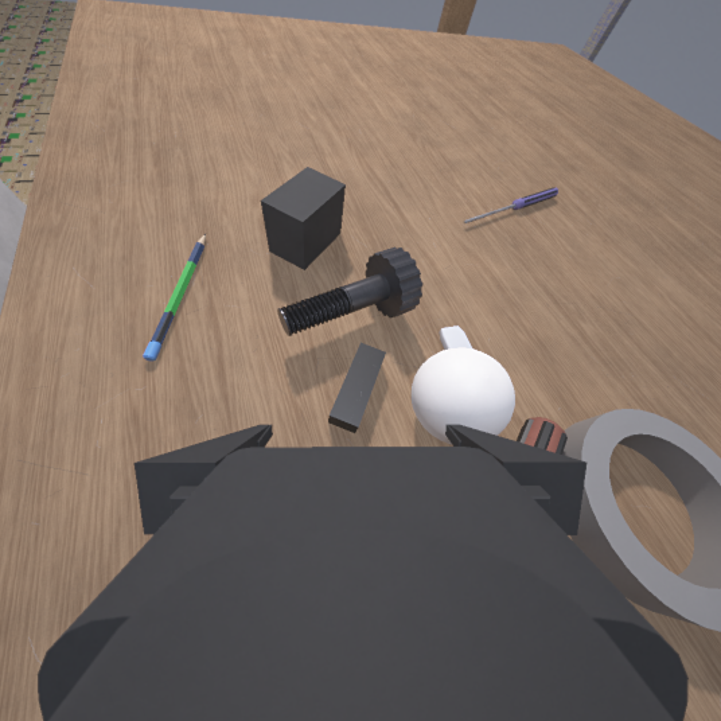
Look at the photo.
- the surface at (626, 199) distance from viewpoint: 14.7 inches
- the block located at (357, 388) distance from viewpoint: 6.8 inches
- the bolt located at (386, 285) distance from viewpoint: 7.6 inches
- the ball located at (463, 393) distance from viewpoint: 5.5 inches
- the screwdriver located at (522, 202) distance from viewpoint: 12.3 inches
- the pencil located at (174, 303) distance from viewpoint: 7.5 inches
